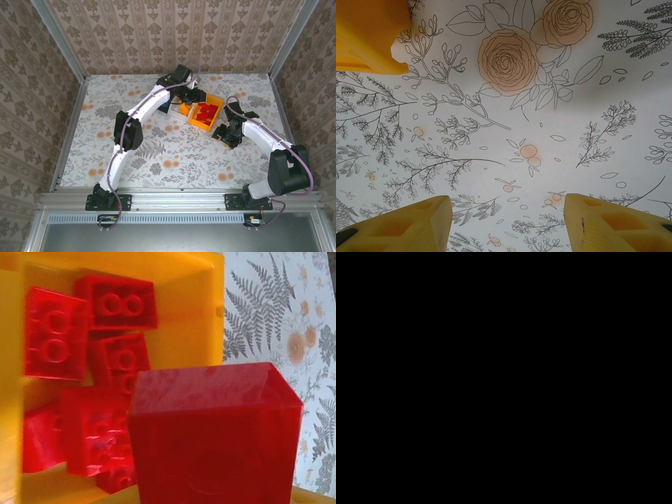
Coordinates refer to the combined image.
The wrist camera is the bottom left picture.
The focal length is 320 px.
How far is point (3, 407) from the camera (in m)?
0.112
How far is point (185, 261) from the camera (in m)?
0.178
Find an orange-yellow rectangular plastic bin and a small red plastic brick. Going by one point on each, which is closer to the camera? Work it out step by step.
Orange-yellow rectangular plastic bin: at (189, 290), depth ≈ 19.7 cm
Small red plastic brick: at (213, 430), depth ≈ 6.1 cm
Depths: 6.1 < 19.7
Closer to the camera: small red plastic brick
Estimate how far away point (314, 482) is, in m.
0.447
